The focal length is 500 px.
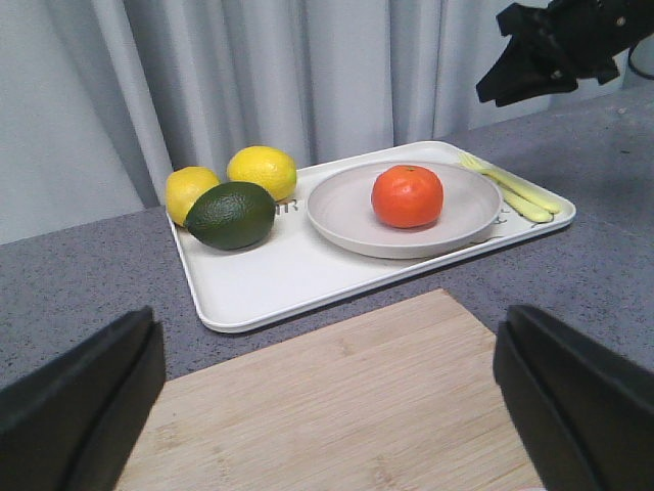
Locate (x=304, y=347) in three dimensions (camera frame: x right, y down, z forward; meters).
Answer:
(-0.017, 0.087, 0.349)

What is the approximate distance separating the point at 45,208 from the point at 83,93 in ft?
0.440

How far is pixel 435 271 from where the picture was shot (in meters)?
0.445

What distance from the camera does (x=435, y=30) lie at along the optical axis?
0.678 meters

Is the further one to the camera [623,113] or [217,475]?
[623,113]

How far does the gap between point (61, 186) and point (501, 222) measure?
0.471 metres

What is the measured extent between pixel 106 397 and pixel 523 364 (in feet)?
0.235

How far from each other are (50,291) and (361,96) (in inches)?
17.06

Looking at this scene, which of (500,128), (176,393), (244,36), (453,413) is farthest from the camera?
(500,128)

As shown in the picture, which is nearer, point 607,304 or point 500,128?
point 607,304

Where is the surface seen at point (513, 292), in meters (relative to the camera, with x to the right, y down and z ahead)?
(0.151, 0.056, 0.409)

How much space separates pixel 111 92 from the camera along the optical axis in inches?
22.11

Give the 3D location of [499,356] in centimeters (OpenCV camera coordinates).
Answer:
(3.5, 2.8, 10.4)

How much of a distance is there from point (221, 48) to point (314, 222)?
27.2 centimetres

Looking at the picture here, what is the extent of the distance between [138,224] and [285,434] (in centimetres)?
35.9

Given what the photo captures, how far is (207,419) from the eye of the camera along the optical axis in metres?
0.302

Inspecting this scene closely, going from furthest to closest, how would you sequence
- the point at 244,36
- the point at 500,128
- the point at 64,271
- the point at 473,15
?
the point at 500,128 → the point at 473,15 → the point at 244,36 → the point at 64,271

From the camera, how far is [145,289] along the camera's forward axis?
45.3 cm

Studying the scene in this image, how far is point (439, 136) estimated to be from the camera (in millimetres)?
758

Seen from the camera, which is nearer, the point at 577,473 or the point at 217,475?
the point at 577,473

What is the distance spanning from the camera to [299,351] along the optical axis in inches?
13.65

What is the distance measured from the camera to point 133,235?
0.545m

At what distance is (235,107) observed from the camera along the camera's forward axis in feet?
2.134
